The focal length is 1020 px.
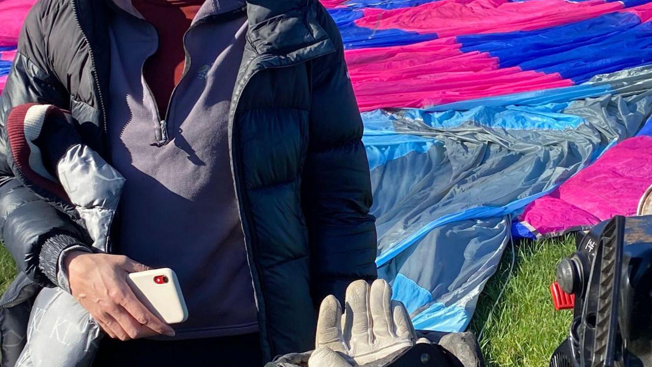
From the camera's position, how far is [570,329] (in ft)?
3.80

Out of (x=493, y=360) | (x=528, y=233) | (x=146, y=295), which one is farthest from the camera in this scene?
(x=528, y=233)

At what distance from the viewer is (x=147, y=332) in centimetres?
168

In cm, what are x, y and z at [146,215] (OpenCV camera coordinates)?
(-33, 6, 194)

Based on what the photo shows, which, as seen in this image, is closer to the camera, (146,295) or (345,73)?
(146,295)

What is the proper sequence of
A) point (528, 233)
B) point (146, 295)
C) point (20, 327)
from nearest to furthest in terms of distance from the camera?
point (146, 295) → point (20, 327) → point (528, 233)

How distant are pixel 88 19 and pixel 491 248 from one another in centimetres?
213

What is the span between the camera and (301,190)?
2.05 metres

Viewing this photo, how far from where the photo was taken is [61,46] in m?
1.92

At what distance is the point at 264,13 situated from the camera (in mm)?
1906

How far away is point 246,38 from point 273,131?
0.59 ft

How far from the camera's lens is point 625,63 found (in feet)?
19.0

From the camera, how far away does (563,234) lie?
3824 millimetres

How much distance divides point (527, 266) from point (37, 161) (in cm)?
221

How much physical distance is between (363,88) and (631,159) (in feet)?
6.61

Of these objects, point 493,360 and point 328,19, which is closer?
point 328,19

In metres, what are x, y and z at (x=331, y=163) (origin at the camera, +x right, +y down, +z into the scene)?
(0.01, -0.04, 2.04)

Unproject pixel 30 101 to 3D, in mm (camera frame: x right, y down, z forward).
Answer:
(-551, -154, 1947)

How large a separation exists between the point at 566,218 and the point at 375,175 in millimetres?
874

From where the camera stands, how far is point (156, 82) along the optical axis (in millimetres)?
1970

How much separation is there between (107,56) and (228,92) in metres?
0.24

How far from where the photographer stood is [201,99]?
6.29 feet

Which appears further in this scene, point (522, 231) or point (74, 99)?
point (522, 231)
